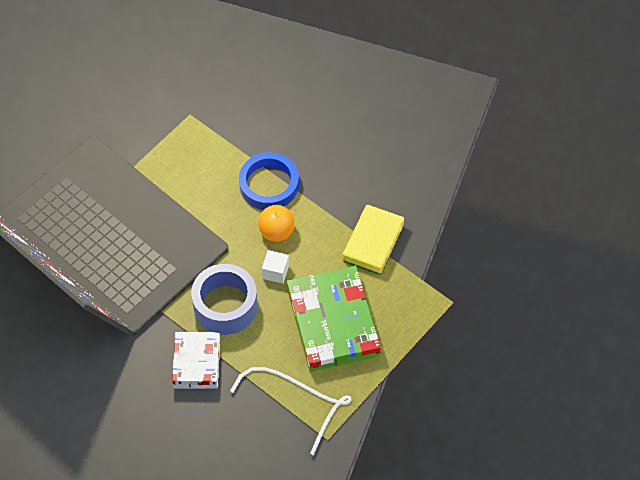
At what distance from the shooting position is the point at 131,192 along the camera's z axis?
9.058 ft

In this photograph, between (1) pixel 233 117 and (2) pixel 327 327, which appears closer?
(2) pixel 327 327

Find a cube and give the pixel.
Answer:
(275, 267)

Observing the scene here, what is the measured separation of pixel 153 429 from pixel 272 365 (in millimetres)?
212

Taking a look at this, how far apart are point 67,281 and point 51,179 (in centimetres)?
29.1

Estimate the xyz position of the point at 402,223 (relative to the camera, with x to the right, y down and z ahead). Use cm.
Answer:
(13.6, -2.7, 271.3)

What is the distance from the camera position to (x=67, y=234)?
8.923ft

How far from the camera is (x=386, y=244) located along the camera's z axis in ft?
8.817

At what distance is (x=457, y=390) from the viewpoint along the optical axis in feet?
11.187

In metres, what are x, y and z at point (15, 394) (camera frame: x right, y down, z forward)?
(-0.477, 0.242, 2.587)

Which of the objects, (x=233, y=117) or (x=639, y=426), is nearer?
(x=233, y=117)

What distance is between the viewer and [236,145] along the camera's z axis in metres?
2.825

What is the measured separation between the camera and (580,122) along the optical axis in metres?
3.752

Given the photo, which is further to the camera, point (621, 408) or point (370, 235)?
point (621, 408)

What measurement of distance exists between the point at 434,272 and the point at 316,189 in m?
0.831

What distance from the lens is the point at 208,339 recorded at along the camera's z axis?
8.530ft

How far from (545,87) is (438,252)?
0.512 m

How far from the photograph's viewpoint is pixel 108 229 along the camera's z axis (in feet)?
8.933
